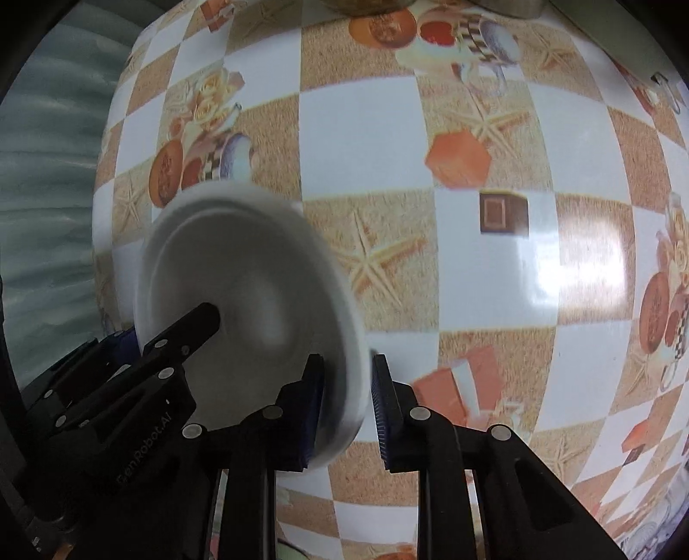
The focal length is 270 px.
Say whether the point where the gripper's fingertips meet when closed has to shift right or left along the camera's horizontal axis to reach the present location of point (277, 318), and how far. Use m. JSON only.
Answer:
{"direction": "left", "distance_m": 0.036}

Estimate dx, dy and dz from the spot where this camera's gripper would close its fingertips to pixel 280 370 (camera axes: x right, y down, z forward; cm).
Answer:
(-3.6, 0.4, 0.5)

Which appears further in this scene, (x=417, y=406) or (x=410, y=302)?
(x=410, y=302)

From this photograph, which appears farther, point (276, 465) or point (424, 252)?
point (424, 252)

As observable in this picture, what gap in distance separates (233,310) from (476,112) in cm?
16.5

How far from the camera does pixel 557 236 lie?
3.81 inches

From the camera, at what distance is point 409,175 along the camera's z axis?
11.1cm

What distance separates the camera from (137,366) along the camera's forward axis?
7.8 centimetres

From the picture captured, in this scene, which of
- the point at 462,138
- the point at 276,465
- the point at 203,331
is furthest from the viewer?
the point at 203,331

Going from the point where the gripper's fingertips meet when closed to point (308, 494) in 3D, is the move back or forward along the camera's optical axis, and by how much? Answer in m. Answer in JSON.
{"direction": "forward", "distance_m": 0.029}

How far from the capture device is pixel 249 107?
12.3cm

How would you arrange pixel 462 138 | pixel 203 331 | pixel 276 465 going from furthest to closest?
pixel 203 331, pixel 462 138, pixel 276 465

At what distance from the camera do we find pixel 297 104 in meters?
0.117

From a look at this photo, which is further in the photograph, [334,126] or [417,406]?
[334,126]

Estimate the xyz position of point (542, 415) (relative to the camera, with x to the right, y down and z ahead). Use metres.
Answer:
(0.112, 0.070, 0.110)

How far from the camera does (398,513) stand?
0.469ft

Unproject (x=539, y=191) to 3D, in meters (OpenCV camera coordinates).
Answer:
(0.093, -0.049, 0.096)

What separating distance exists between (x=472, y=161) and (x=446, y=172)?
1.4 cm

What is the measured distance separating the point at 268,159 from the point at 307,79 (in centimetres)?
5.4

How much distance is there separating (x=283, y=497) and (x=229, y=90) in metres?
0.306

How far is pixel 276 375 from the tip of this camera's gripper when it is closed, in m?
0.040

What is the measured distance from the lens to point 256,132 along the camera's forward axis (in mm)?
125

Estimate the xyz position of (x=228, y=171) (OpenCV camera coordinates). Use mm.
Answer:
(-69, -72, 132)

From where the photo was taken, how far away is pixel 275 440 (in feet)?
0.215

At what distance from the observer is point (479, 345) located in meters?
0.115

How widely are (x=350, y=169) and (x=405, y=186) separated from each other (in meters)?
0.028

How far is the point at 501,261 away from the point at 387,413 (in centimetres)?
8.4
